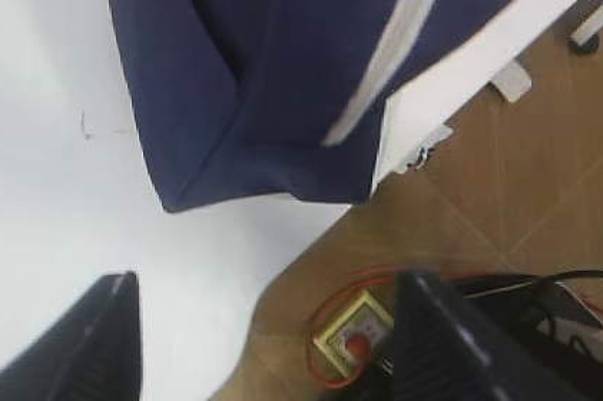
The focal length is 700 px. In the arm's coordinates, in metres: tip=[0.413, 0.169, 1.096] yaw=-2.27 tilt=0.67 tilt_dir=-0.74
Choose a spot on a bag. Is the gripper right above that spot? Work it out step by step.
Bag: pixel (315, 3)
Spot straight below the gripper: (245, 347)
Gap right in the image ≈ 0.025 m
Gap up in the image ≈ 0.133 m
Image right, in the arm's axes = (cos(yaw), sin(yaw)) = (cos(-2.27), sin(-2.27)) = (-0.644, -0.765)
Image up, in the arm's axes = (-sin(yaw), cos(yaw)) = (0.765, -0.644)
Move = gap right × image right + gap up × image up = 0.025 × (-0.644, -0.765) + 0.133 × (0.765, -0.644) = (0.086, -0.105) m
Target = tip + move = (0.413, 0.169) + (0.086, -0.105) = (0.499, 0.064) m
Distance to move = √(0.086² + (-0.105)²) = 0.136 m
Lined up (within 0.02 m)? 0.136 ≥ 0.02, so no
